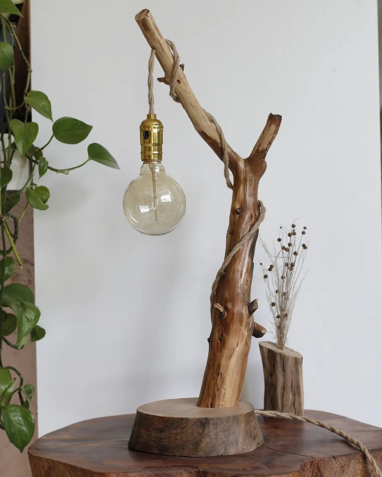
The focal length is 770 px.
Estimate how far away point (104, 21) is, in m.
1.353
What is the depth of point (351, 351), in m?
1.424
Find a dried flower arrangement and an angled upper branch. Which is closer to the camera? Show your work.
Dried flower arrangement: pixel (284, 277), depth ≈ 131.9 cm
Angled upper branch: pixel (182, 88), depth ≈ 112.9 cm
Comparison: 112.9 < 131.9
Answer: angled upper branch
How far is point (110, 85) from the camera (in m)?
1.357
